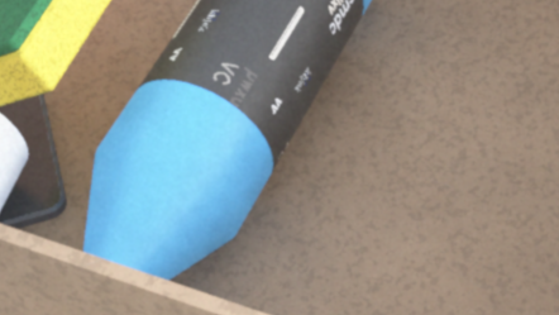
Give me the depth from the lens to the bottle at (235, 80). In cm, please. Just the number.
65.7

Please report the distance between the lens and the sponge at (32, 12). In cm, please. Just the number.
62.4

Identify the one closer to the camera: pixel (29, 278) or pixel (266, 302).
pixel (29, 278)

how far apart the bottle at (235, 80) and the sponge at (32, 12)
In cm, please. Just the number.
9.9

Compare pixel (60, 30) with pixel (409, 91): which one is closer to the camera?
pixel (60, 30)

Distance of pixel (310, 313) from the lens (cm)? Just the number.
65.7

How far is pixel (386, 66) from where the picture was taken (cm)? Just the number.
74.9

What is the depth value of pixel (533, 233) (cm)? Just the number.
67.2

